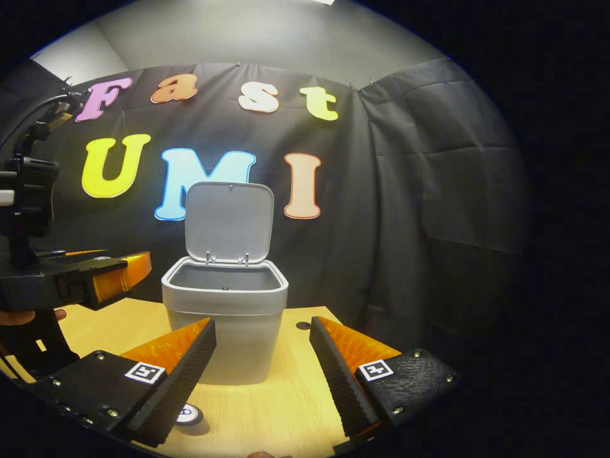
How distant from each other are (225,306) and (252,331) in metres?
0.066

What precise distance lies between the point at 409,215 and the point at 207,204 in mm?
780

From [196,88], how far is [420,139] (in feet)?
3.349

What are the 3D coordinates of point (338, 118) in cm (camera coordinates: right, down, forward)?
(19.8, -62.8, 88.0)

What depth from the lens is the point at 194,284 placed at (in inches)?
15.07

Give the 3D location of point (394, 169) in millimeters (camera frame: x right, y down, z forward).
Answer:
(432, -311, 852)

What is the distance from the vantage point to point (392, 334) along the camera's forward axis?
0.763 meters

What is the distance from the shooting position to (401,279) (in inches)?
31.26

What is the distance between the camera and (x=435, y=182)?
2.277 feet

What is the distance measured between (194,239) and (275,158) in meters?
0.509

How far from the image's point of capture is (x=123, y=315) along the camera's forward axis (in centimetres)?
35.7

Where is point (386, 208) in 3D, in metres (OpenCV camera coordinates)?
(0.383, -0.104, 0.883)

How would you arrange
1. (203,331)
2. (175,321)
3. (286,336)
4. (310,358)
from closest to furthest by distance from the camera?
(203,331) → (175,321) → (310,358) → (286,336)

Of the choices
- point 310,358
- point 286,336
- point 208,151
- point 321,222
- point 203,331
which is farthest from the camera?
point 321,222

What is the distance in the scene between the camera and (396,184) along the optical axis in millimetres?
848

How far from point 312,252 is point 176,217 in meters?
0.542

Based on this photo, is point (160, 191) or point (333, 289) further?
point (333, 289)

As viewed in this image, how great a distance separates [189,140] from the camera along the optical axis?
1.939ft

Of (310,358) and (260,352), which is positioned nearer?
(260,352)

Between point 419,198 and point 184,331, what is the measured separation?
2.962 ft

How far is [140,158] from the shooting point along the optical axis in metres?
0.511

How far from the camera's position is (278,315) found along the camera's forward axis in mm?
274

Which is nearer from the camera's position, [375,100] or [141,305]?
[141,305]
